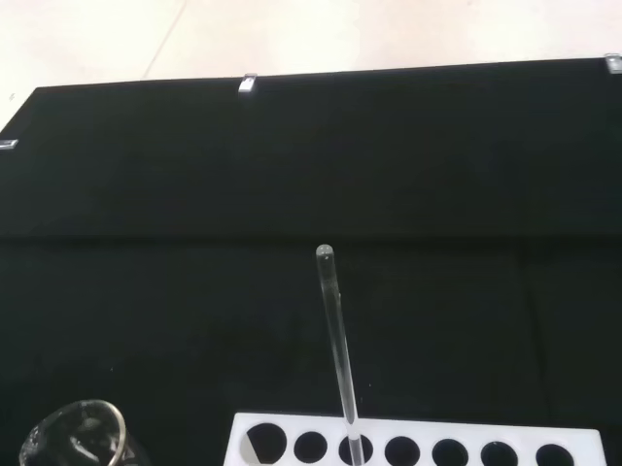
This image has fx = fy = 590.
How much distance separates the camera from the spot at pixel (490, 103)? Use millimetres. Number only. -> 764
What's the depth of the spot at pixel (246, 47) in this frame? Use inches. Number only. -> 94.1
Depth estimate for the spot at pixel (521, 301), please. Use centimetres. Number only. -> 54.1
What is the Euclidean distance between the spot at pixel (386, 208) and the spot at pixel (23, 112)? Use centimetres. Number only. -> 58.2
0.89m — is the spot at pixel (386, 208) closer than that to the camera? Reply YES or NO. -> YES
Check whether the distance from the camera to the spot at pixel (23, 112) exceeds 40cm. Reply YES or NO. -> YES
